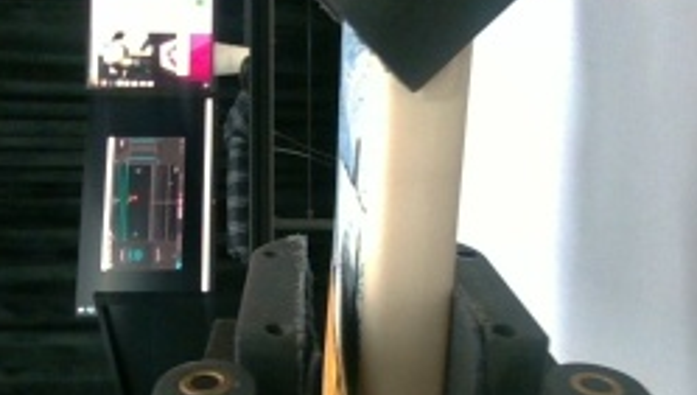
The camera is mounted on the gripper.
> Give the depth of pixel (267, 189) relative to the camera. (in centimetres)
120.2 centimetres.
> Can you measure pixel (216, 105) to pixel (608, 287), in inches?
I'd say 62.7 inches.
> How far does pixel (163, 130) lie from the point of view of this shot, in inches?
Depth: 66.2 inches.
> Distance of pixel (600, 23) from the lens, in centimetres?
The camera is 20.4 centimetres from pixel (600, 23).
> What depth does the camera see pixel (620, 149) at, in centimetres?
Roughly 19.1 centimetres from the viewpoint.
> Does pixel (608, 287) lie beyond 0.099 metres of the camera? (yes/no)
Yes
